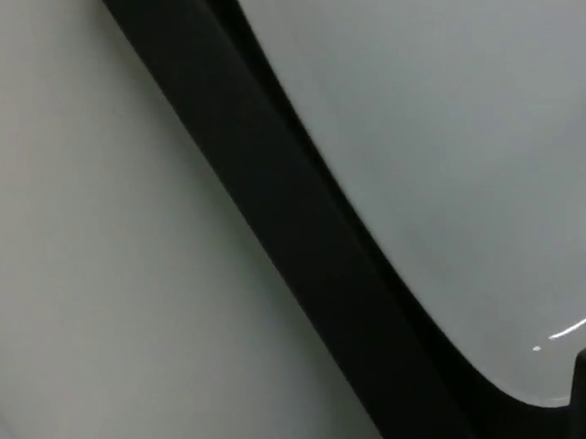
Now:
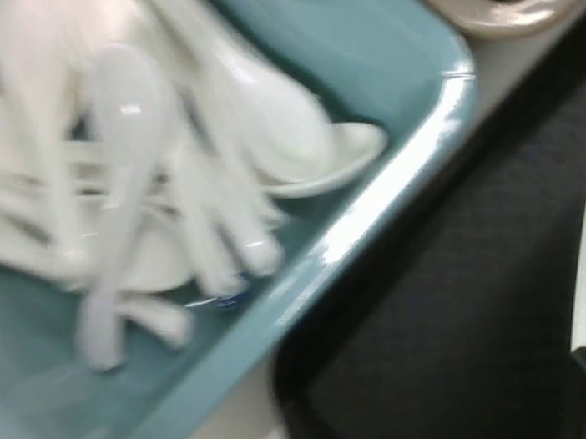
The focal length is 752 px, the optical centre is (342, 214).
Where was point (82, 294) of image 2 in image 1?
out of view
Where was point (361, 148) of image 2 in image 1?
out of view
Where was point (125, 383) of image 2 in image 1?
out of view
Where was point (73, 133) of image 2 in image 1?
out of view
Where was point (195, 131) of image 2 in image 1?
out of view
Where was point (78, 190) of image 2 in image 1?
out of view
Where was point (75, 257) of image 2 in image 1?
out of view
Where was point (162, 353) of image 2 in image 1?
out of view
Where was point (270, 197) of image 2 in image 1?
out of view
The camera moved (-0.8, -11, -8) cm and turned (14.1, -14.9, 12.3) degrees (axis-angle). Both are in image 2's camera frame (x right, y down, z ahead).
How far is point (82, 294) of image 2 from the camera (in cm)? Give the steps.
Match in image 1: out of view, so can't triangulate
Depth by eye ≈ 34.7 cm
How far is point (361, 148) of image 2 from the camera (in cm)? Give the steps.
Match in image 1: out of view, so can't triangulate
Depth by eye ≈ 33.4 cm
